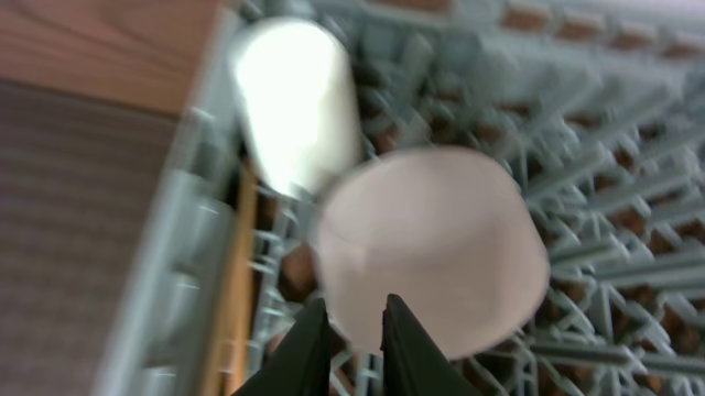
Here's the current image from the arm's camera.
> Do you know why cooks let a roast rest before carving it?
Resting helps the meat hold on to more of its juices when it's cut.
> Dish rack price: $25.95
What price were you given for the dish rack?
The dish rack's price is $25.95.
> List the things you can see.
I see a grey dish rack, a pale pinkish dish, a white dish, a thin tan strip and my dark gripper tips.
> how far the small pink bowl @ column 429, row 248 from gripper fingers
7.7 cm
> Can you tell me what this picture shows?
It shows a blurry close-up of a grey dish rack holding a pale pinkish dish and a white one, with my dark gripper tips at the bottom edge.
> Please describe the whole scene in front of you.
I'm looking at a grey rack with rows of prongs, and a pale pinkish dish and a white dish are resting in it. A thin tan strip runs along the rack's left side, and there are brown surfaces beyond it. The view is blurry, and my dark gripper tips reach in from the bottom.
